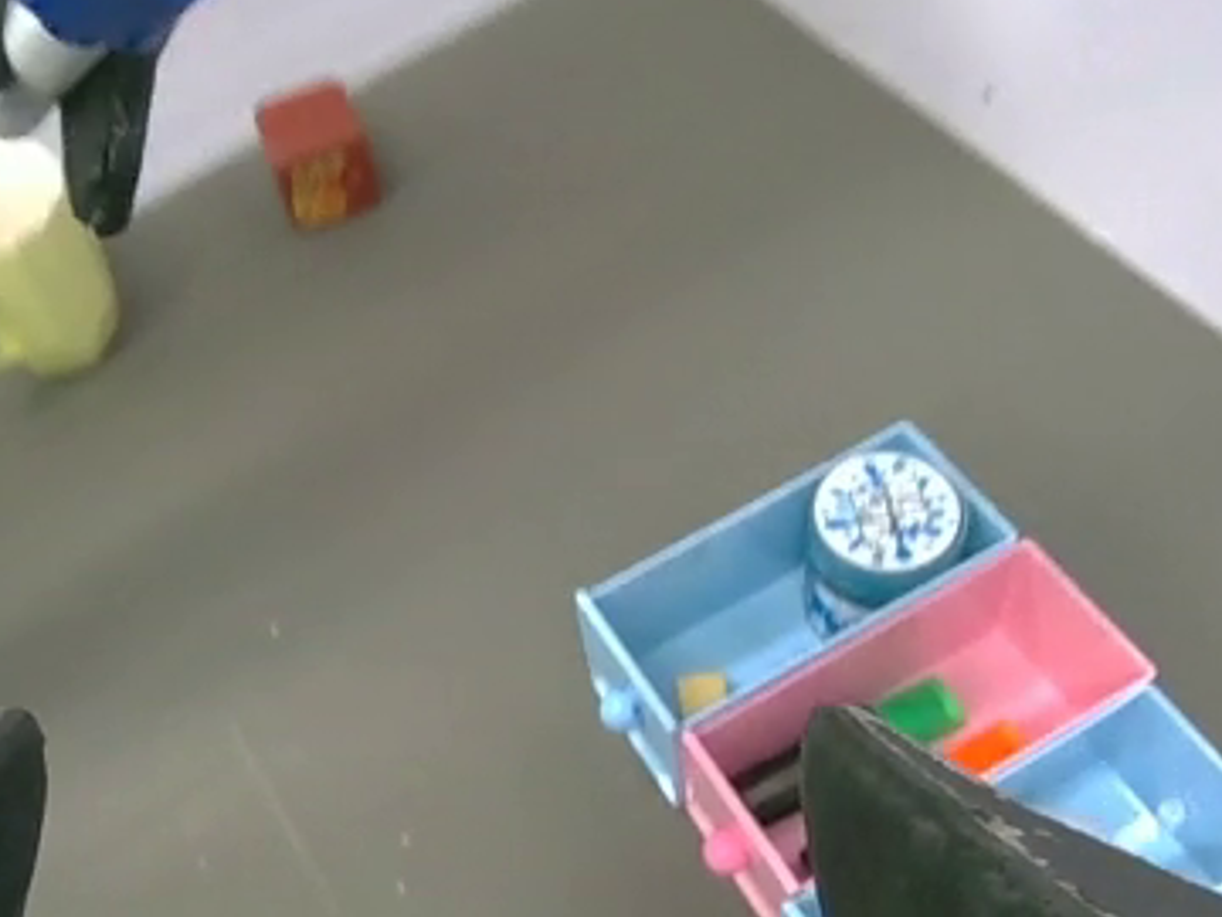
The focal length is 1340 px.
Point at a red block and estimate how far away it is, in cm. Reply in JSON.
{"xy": [313, 137], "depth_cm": 75.3}
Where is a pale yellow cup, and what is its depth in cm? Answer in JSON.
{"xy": [22, 297], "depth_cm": 69.6}
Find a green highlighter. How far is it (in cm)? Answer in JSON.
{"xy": [935, 714], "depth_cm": 56.7}
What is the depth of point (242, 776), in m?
0.619
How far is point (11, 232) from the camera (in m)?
0.674
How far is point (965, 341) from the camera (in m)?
0.682
